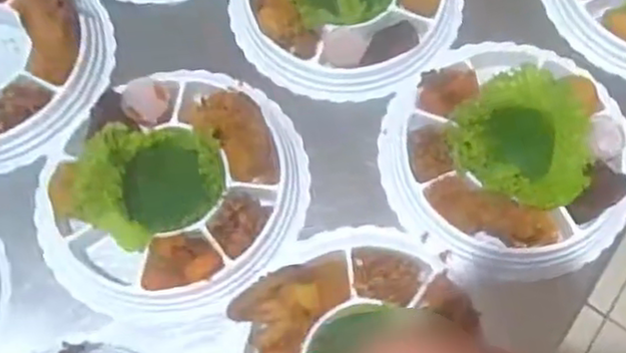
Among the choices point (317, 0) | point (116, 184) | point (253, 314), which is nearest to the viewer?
point (253, 314)

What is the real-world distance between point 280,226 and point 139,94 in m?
0.175

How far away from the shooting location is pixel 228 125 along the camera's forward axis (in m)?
0.621

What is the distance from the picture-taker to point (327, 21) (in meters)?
0.659

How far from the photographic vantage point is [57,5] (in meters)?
0.641

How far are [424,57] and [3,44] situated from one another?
1.338ft

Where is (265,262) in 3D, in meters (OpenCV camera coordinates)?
(-0.037, 0.070, 0.577)

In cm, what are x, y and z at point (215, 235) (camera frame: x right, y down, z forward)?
(-7.9, 4.8, 58.4)

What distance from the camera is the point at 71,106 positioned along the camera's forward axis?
641mm

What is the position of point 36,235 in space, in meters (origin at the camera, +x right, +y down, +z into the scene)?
(-0.233, 0.048, 0.616)

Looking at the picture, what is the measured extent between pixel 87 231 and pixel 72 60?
0.539 feet

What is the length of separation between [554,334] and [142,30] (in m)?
0.479

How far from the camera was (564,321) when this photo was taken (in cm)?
56.3

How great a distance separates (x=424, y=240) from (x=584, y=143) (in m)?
0.165

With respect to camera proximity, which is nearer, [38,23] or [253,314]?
[253,314]

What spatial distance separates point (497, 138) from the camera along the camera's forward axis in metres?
0.593

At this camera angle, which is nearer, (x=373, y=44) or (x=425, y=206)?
(x=425, y=206)

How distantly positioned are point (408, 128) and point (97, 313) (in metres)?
0.299

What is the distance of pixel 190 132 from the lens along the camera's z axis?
0.613 m

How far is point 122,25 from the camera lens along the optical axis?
69.2cm

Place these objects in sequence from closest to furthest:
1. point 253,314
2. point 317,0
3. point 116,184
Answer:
point 253,314
point 116,184
point 317,0

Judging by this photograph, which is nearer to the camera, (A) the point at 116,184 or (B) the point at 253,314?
(B) the point at 253,314

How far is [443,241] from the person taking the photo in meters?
0.589
